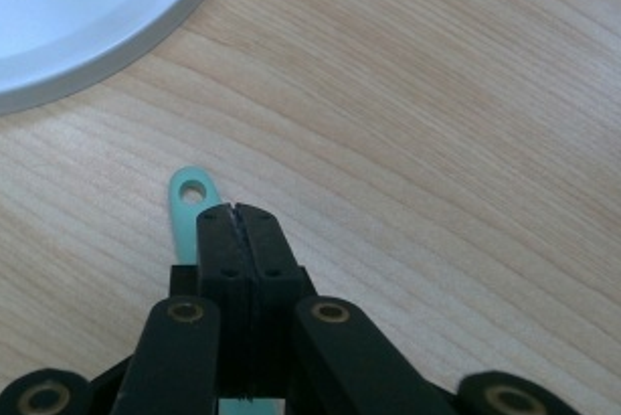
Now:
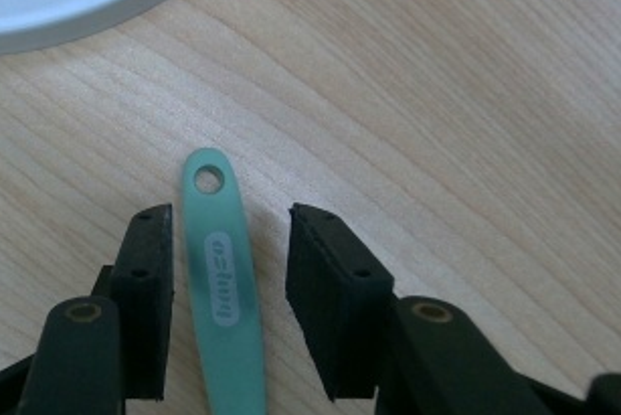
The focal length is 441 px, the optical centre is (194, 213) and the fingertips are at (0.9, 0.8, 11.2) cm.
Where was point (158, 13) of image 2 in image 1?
[136, 67]
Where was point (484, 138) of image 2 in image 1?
[433, 134]
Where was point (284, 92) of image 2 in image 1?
[250, 116]
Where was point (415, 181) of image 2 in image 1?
[379, 177]
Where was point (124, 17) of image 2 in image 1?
[110, 72]
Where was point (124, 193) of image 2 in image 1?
[119, 217]
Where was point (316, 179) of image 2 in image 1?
[289, 185]
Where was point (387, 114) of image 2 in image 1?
[343, 124]
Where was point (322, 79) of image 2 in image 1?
[281, 103]
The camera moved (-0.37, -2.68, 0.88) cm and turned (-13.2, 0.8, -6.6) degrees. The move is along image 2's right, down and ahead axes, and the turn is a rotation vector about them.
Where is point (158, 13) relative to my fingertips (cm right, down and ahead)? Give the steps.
In image 1: (136, 67)
Lens distortion: small
Corrected for the turn = (136, 67) rotated by (13.2, -0.8, 6.6) degrees = (148, -65)
Disparity in y = -65 - 13 = -78 px
Pixels from centre = -65 - 213 = -278 px
Depth = (focal length × move down - pixels from centre × move ahead) / disparity = (441 × (-2.68) - (-278) × 0.88) / (-78) = (-1181.88 - (-244.64)) / (-78) = -937.24 / (-78) = 12.0 cm
Right of the camera = (x - centre x) × depth / focal length = (158 - 194) × 12.0 / 441 = -1.0 cm
Down from the camera = (y - centre y) × depth / focal length = (13 - 213) × 12.0 / 441 = -5.4 cm
Offset = (right, down, depth) - fingertips = (-1.0, -5.4, 12.0) - (0.9, 0.8, 11.2) = (-1.9, -6.2, 0.8) cm
Between the fingers? no
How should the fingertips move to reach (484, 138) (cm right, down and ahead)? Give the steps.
In image 1: (433, 134)
Lens distortion: small
Corrected for the turn = (433, 134) rotated by (13.2, -0.8, 6.6) degrees = (454, 54)
Disparity in y = 54 - 138 = -84 px
Pixels from centre = 54 - 213 = -159 px
Depth = (focal length × move down - pixels from centre × move ahead) / disparity = (441 × (-2.68) - (-159) × 0.88) / (-84) = (-1181.88 - (-139.92)) / (-84) = -1041.96 / (-84) = 12.4 cm
Right of the camera = (x - centre x) × depth / focal length = (484 - 194) × 12.4 / 441 = 8.2 cm
Down from the camera = (y - centre y) × depth / focal length = (138 - 213) × 12.4 / 441 = -2.1 cm
Offset = (right, down, depth) - fingertips = (8.2, -2.1, 12.4) - (0.9, 0.8, 11.2) = (7.3, -2.9, 1.2) cm
Between the fingers? no
